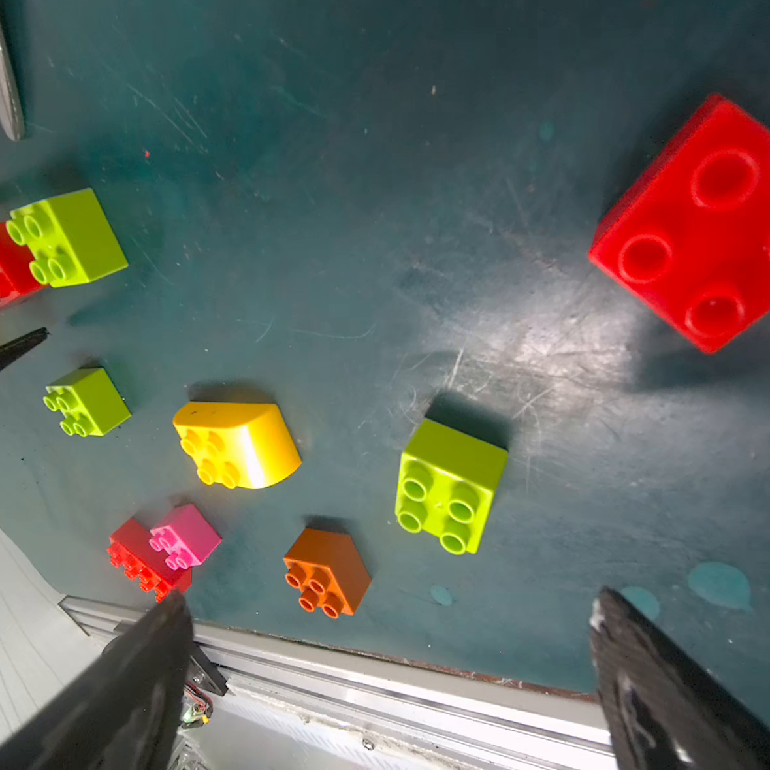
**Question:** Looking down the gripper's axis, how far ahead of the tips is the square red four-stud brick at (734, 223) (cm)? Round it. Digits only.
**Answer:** 2

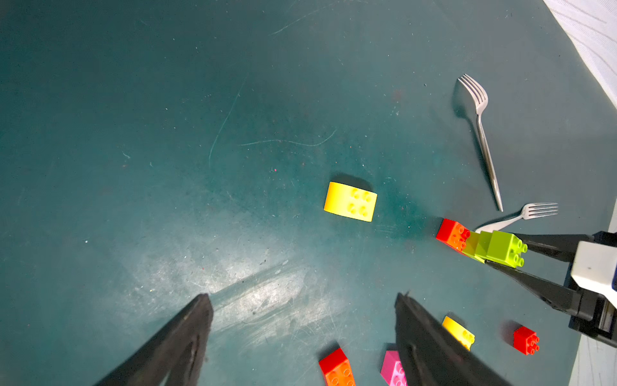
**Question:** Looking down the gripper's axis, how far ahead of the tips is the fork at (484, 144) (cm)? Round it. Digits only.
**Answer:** 26

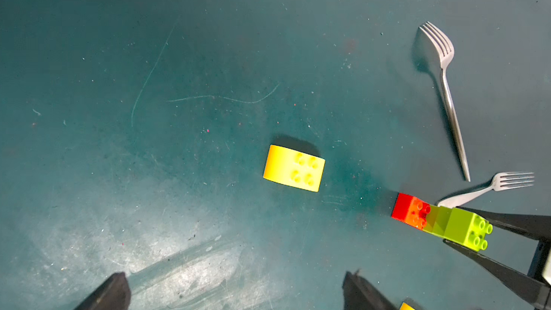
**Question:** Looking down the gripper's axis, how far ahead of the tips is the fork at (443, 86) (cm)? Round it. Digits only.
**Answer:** 27

